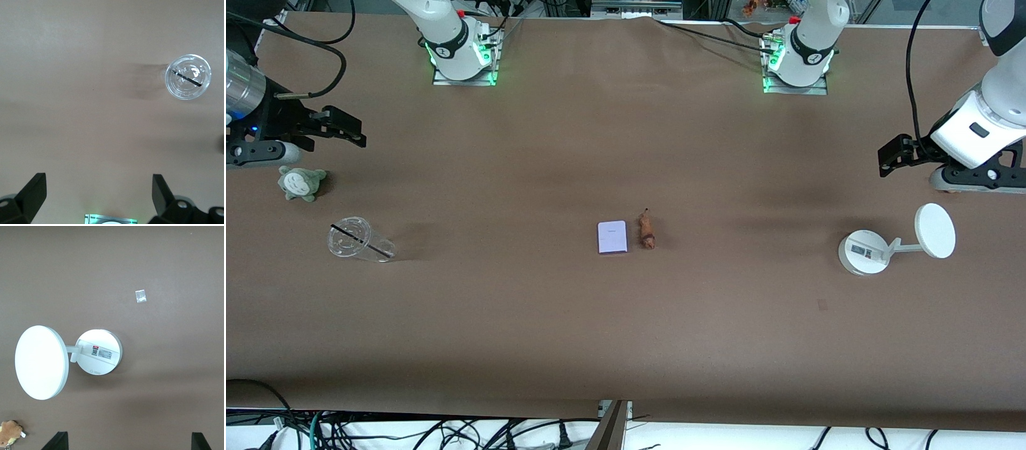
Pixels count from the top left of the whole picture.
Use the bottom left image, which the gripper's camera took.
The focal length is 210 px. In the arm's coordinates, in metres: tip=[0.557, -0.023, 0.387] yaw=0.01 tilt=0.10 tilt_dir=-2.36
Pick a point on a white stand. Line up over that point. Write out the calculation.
White stand: pixel (96, 352)
Going straight down, the gripper lands at: (151, 357)
Error right in the image ≈ -0.138 m
Error up in the image ≈ 0.019 m
Image right, in the arm's axes = (cos(yaw), sin(yaw)) = (cos(0.01), sin(0.01)) = (1.000, 0.010)
Image up, in the arm's axes = (-sin(yaw), cos(yaw)) = (-0.010, 1.000)
Move = error right * image right + error up * image up = -0.138 * (1.000, 0.010) + 0.019 * (-0.010, 1.000) = (-0.138, 0.018) m
Target = tip + move = (0.557, -0.023) + (-0.138, 0.018) = (0.419, -0.005) m
Length of the move = sqrt((-0.138)^2 + 0.018^2) = 0.139 m
Lined up already (within 0.02 m)? 0.139 >= 0.02, so no
